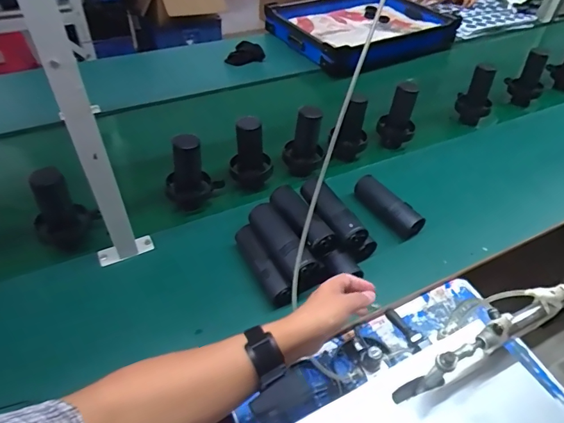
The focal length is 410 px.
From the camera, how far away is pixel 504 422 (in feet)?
1.55

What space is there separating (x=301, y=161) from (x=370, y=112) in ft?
1.34

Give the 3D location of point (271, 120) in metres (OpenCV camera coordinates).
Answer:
(-0.036, -0.307, 1.368)

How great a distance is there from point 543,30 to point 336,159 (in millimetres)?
1598

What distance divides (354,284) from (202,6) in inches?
99.90

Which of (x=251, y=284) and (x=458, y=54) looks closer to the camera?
(x=251, y=284)

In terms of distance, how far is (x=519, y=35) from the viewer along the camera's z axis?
6.198 feet

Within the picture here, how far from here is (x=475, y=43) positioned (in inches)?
68.73

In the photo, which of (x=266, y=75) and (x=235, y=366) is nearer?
(x=235, y=366)

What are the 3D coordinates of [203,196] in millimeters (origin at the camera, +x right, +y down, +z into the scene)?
(-170, -33, 882)

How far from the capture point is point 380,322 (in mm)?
735

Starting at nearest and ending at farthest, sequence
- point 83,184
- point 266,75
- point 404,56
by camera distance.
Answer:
point 83,184
point 266,75
point 404,56

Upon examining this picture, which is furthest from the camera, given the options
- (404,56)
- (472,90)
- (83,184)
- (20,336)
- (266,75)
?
(404,56)

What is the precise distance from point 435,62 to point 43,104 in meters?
1.40

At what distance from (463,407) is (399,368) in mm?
82

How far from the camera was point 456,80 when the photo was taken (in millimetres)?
1769

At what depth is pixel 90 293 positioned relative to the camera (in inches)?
30.02

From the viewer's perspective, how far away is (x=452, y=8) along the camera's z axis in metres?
1.87

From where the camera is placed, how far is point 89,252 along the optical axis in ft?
2.63

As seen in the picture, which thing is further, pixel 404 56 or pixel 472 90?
pixel 404 56

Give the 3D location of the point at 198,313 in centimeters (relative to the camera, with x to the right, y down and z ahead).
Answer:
(-16.5, 20.2, 80.5)

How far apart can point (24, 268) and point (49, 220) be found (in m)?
0.10

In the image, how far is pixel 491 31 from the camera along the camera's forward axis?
1771 mm
